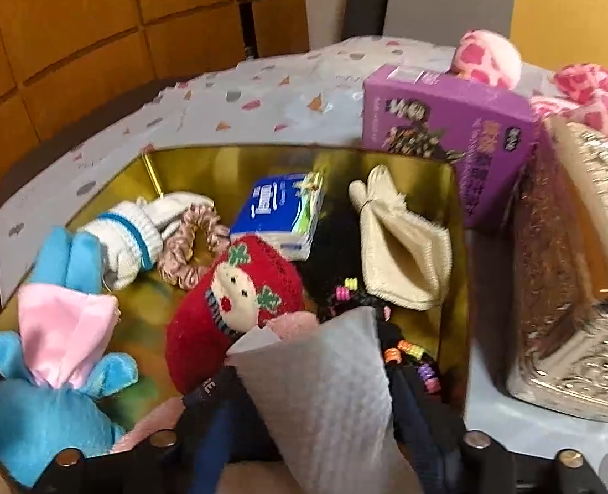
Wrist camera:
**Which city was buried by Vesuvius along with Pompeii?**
Herculaneum was also buried by the eruption of Vesuvius in AD 79.

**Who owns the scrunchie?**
The photo can't tell us that.

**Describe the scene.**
A shiny gold-coloured open box holds a mix of soft items, including a plush toy, a knitted glove, a scrunchie, a small pouch and a tissue packet. A gripper at the bottom of the view is by a pale textured cloth or paper. Around the box, on a patterned tablecloth, are another box, an ornate metallic container and some spotted pink soft items.

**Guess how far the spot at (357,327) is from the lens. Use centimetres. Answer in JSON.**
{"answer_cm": 9.5}

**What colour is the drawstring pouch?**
Cream or beige

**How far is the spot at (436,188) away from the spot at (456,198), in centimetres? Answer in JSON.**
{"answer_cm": 4.4}

